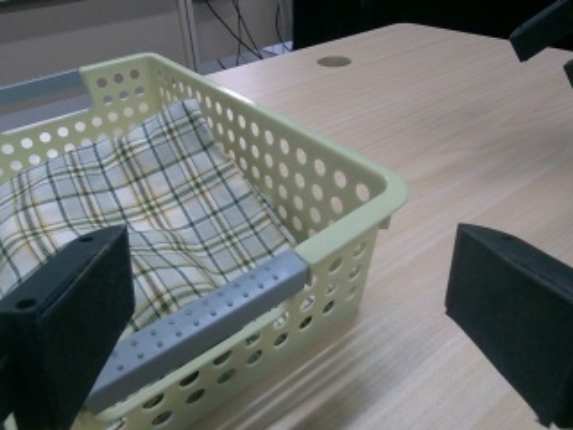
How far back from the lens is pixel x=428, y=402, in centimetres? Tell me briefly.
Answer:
Seen from the camera, pixel x=428, y=402 lies at a depth of 18.0cm.
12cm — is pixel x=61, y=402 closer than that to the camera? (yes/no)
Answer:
yes
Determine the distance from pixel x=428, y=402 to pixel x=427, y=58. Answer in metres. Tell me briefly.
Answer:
The Euclidean distance from pixel x=428, y=402 to pixel x=427, y=58 measures 0.505m.
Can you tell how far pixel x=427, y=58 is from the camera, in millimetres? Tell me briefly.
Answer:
The depth of pixel x=427, y=58 is 560mm.
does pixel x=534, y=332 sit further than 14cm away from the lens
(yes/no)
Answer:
no
